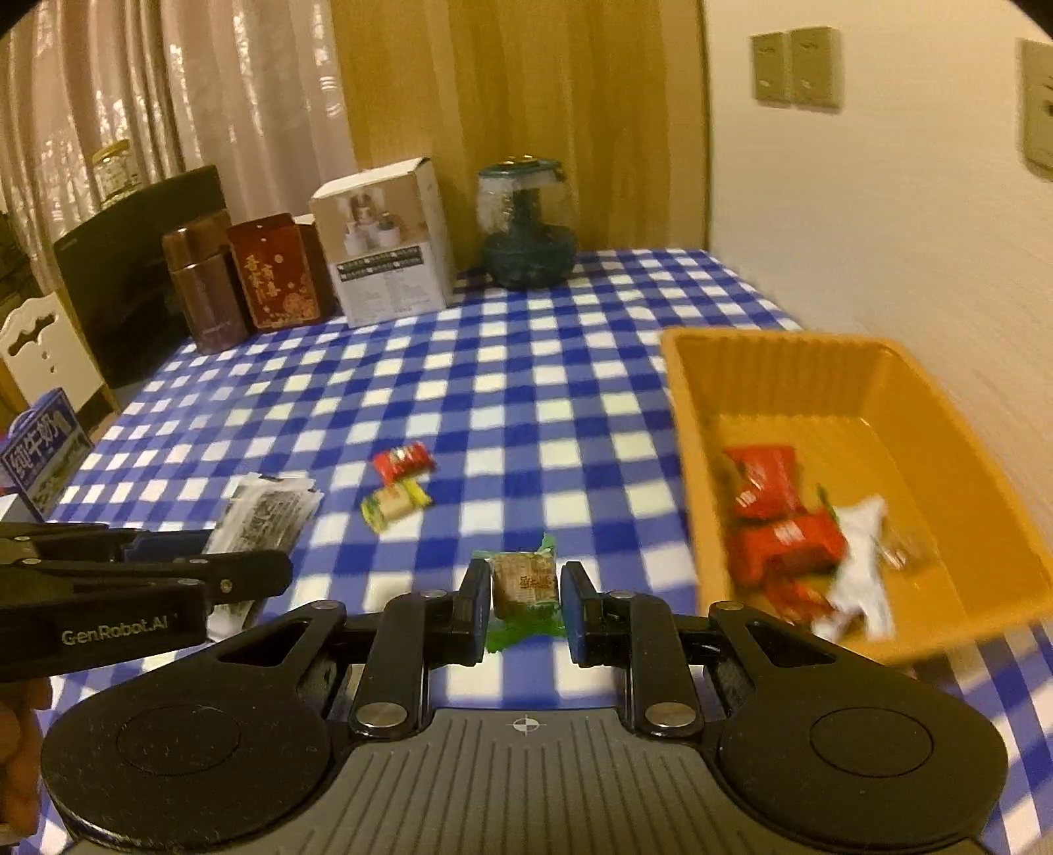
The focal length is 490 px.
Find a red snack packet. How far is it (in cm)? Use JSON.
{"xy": [403, 461], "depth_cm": 35.2}
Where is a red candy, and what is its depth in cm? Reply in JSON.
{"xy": [809, 541], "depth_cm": 22.9}
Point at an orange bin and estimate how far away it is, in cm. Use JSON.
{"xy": [868, 423], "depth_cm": 33.6}
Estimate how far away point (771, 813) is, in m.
0.04
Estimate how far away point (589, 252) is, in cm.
69.4
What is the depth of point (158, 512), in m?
0.35
